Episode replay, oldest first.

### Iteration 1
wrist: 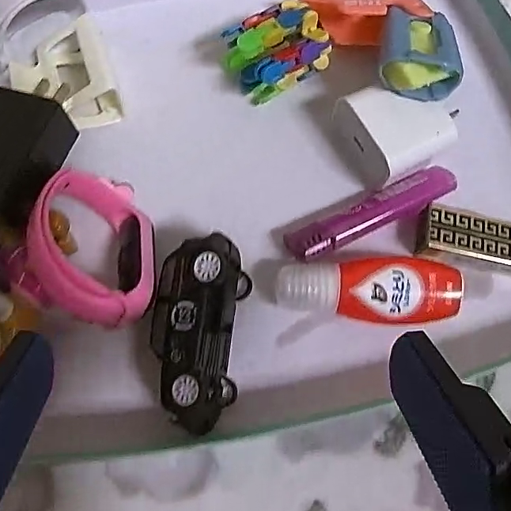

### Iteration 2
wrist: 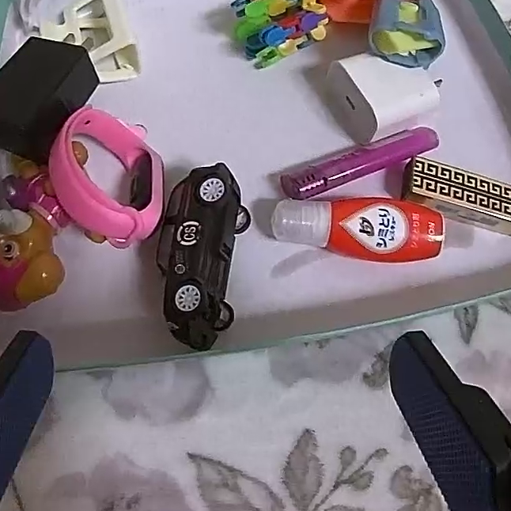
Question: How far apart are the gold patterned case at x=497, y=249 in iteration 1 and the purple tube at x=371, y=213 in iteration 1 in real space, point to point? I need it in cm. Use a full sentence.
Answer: Going straight from the gold patterned case at x=497, y=249 in iteration 1 to the purple tube at x=371, y=213 in iteration 1 covers 6.1 cm.

